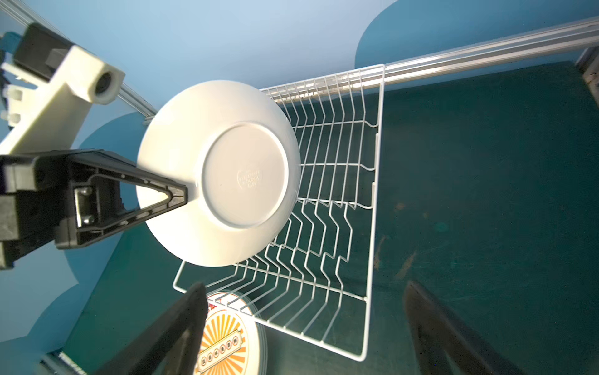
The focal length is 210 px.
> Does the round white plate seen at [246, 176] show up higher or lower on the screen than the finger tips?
higher
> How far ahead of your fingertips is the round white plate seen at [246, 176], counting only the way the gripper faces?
about 0.15 m
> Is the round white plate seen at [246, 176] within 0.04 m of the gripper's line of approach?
no
